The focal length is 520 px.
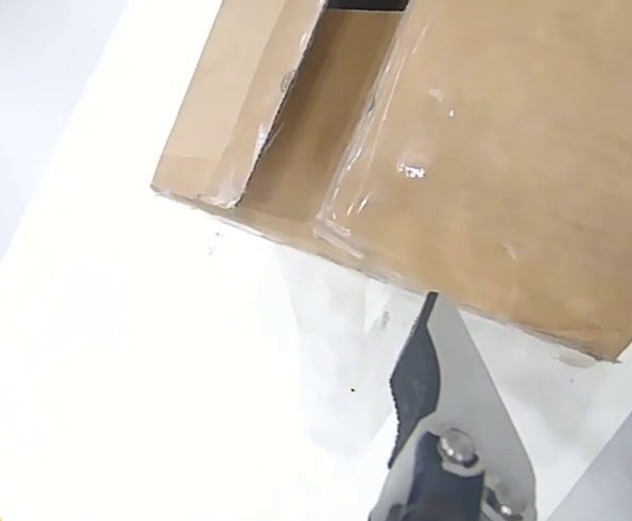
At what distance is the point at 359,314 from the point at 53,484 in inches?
14.56

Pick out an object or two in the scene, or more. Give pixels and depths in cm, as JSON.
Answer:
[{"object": "box", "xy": [531, 54], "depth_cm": 23.3}]

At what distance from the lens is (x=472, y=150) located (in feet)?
0.777

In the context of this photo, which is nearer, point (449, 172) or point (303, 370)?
point (449, 172)

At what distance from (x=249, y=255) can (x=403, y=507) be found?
0.383m

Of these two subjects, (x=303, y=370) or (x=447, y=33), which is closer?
(x=447, y=33)

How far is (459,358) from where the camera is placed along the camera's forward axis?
113 millimetres

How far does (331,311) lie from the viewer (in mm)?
423

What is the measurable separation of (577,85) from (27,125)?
170.9 centimetres

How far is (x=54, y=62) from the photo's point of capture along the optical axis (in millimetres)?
1537

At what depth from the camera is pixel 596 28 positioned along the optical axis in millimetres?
227

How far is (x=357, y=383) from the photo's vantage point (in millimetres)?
406

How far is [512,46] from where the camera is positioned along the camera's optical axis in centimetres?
23.5

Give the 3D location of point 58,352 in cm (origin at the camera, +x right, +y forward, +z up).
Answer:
(-27.9, 51.6, -10.2)

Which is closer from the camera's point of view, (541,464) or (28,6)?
(541,464)

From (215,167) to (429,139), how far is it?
10.6 cm

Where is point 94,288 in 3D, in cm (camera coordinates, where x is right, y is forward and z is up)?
(-23.2, 51.2, -3.0)

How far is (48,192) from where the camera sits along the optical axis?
1.857 feet
